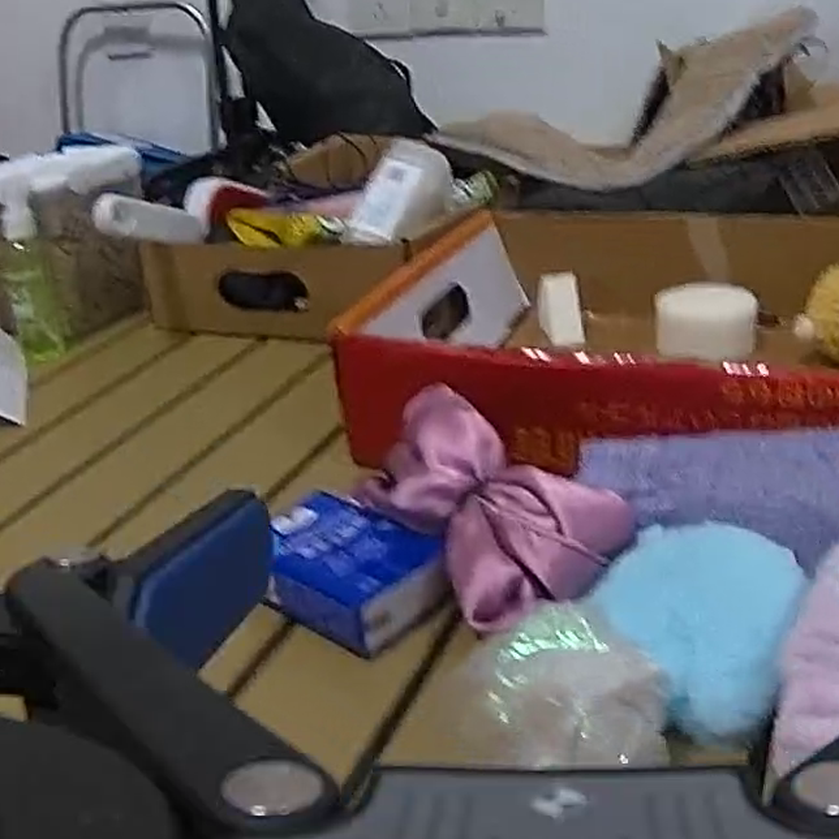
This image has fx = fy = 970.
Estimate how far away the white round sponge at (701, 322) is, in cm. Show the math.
Real span ≈ 6.0 cm
Endpoints: (654, 322), (758, 322)
Apparent span = 758 - 654 = 104 px
Depth = focal length * real span / apparent span = 970 * 6.0 / 104 = 56.0 cm
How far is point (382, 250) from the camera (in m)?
0.588
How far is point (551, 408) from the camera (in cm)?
41.7
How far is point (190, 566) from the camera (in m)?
0.104
